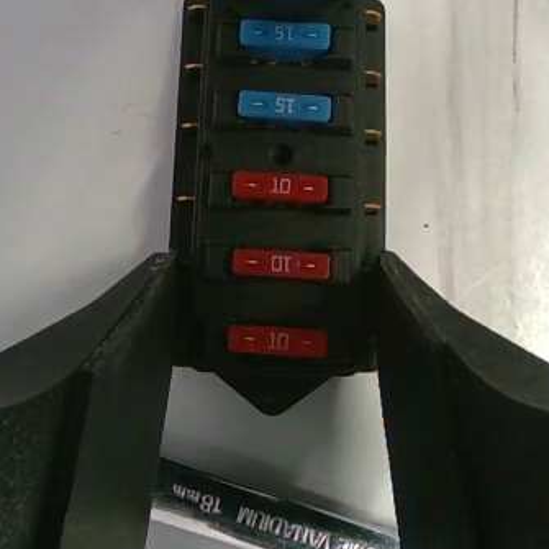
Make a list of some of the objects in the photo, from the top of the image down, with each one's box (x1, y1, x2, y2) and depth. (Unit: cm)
1. blue blade fuse: [239, 20, 331, 62]; 13.6 cm
2. blue blade fuse: [238, 90, 333, 125]; 13.6 cm
3. red blade fuse: [233, 170, 329, 205]; 13.5 cm
4. red blade fuse: [233, 249, 331, 280]; 13.2 cm
5. red blade fuse: [228, 324, 328, 359]; 13.0 cm

